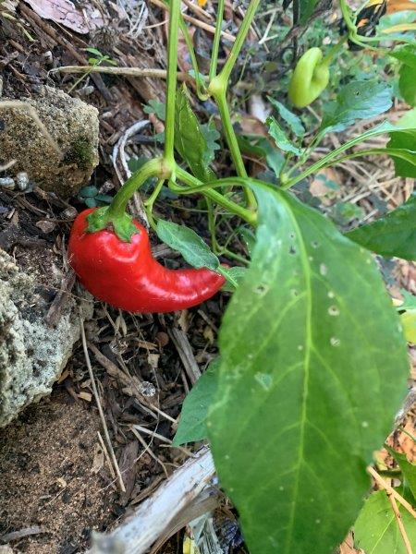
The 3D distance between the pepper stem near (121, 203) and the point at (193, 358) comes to 0.12 m.
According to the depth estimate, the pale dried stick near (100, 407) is 0.49 m from the camera.
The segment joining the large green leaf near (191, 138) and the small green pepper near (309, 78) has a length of 0.13 m.
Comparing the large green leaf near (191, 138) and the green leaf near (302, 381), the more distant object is the large green leaf.
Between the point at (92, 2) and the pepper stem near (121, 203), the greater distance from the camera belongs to the point at (92, 2).
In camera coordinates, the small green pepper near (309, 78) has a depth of 0.58 m.
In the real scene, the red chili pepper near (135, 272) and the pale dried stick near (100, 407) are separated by 0.08 m, point to point.
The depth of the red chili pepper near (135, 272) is 0.48 m.
